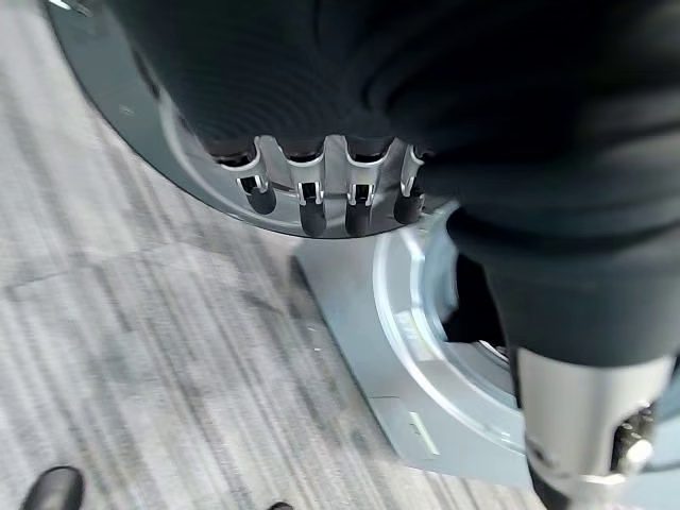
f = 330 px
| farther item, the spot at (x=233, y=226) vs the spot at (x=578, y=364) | the spot at (x=233, y=226) |
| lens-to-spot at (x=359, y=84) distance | 6.2 centimeters |
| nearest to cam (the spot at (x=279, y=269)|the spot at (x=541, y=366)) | the spot at (x=541, y=366) |
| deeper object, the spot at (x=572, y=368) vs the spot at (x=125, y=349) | the spot at (x=125, y=349) |
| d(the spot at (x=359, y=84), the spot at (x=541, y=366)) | 7.3 centimeters |
